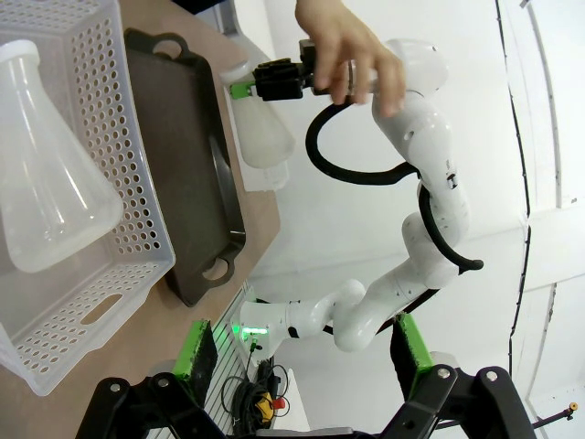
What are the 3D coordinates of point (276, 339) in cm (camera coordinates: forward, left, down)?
(101.3, 5.1, 36.9)

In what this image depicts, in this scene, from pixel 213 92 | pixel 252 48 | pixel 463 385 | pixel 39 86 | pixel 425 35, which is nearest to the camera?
pixel 463 385

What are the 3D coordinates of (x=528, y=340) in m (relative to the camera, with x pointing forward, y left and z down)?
(1.799, -1.652, 0.816)

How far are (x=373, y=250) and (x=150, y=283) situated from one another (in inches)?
69.61

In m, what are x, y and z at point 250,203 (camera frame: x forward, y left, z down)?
(0.825, 0.104, -0.051)

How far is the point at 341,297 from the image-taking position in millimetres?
1020

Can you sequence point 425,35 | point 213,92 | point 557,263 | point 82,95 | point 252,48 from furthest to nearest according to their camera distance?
point 557,263 > point 425,35 > point 252,48 > point 213,92 > point 82,95

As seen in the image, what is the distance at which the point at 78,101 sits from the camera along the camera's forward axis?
0.277 metres

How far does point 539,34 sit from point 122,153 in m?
2.049

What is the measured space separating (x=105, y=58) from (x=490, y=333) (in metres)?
2.340

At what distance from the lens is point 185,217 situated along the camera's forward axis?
0.495 metres

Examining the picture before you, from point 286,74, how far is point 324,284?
1726 mm

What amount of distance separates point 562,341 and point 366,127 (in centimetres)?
211.3

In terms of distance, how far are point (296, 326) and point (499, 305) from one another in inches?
59.54

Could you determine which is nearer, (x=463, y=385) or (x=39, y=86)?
(x=463, y=385)

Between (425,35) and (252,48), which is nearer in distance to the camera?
(252,48)

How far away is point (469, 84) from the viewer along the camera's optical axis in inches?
56.45

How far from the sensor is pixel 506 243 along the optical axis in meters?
1.644

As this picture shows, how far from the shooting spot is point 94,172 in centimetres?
21.9

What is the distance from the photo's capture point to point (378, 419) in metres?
2.184

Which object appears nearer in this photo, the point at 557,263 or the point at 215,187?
the point at 215,187

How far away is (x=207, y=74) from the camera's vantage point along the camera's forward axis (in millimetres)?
589

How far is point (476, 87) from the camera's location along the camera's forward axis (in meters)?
1.430
